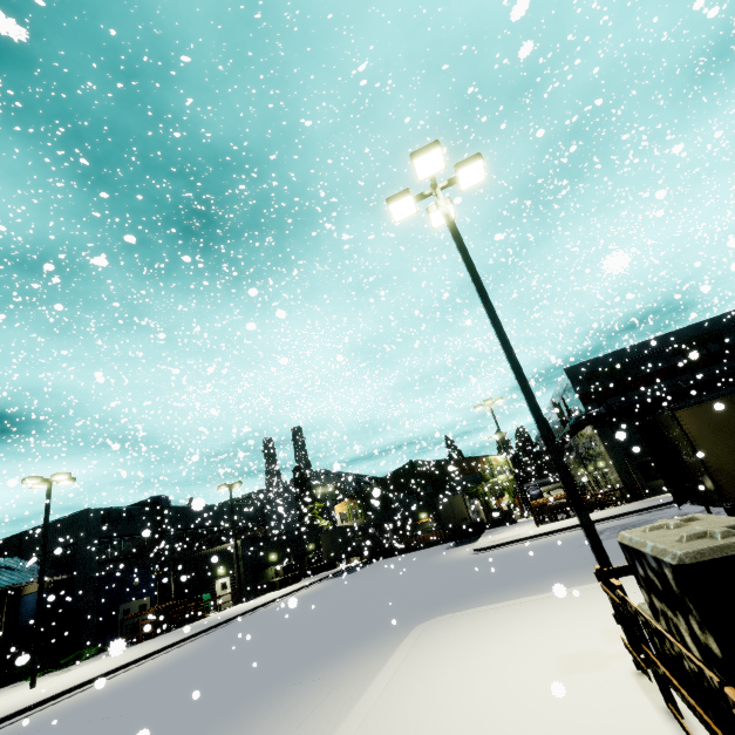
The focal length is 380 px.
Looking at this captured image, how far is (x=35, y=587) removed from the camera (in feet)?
97.3

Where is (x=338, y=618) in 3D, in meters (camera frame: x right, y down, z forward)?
(-1.24, 10.58, 15.72)

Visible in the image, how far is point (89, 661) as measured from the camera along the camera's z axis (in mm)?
22543

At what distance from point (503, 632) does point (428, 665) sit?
183 centimetres

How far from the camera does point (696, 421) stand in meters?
10.4

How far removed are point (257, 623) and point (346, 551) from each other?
1566cm

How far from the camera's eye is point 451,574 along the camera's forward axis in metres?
18.7

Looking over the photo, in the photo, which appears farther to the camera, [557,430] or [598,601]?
[557,430]

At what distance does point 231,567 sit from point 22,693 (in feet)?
55.3

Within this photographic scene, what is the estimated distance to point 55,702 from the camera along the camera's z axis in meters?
14.2

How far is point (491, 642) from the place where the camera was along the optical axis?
752 centimetres

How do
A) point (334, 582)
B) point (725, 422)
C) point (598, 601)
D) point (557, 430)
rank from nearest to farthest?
point (598, 601)
point (725, 422)
point (334, 582)
point (557, 430)

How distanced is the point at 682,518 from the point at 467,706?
402 cm

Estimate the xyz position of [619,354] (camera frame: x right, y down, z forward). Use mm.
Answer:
(20337, -1024, 30415)

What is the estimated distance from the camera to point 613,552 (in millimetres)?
13882

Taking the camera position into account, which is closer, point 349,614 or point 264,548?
point 349,614

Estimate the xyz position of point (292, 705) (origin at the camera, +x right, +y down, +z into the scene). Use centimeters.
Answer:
(-159, 715, 787)

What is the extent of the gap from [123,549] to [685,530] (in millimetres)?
39546

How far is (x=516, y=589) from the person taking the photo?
490 inches

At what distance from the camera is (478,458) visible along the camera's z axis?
48199 mm

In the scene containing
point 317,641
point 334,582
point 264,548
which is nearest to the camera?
point 317,641

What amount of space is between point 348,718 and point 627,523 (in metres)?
19.8

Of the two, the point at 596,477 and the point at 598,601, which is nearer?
the point at 598,601
